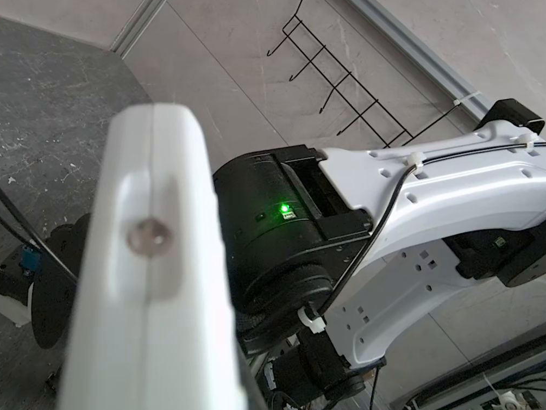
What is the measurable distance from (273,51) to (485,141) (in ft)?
2.060

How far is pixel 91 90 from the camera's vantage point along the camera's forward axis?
2.157ft

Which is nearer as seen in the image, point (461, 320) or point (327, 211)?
point (327, 211)

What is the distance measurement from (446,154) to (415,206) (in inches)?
2.19

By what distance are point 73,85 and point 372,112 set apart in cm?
60.5

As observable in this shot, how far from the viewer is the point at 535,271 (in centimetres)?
36.4

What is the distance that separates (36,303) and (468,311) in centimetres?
80.4

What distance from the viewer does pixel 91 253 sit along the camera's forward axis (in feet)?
0.186

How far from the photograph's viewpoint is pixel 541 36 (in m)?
0.727

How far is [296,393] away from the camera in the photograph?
55.5 centimetres

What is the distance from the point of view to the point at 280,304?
0.198 m

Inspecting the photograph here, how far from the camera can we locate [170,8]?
0.873m

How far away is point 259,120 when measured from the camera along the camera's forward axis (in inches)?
34.08

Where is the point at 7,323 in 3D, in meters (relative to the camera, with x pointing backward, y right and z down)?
(-0.306, -0.245, 0.106)

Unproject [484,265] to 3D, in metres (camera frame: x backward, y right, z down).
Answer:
(-0.369, 0.166, 0.042)

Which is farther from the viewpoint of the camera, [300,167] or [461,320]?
[461,320]

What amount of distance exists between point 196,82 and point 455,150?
2.393 feet

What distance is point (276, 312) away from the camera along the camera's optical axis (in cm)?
19.9

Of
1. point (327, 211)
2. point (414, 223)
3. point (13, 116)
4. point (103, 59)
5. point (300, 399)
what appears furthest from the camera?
point (103, 59)

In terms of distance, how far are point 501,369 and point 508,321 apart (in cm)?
7.7

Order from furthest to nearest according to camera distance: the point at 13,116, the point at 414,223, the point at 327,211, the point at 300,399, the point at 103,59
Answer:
1. the point at 103,59
2. the point at 300,399
3. the point at 13,116
4. the point at 414,223
5. the point at 327,211

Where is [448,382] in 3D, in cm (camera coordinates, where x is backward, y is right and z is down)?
(-84.5, 30.6, 29.9)

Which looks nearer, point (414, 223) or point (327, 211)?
point (327, 211)
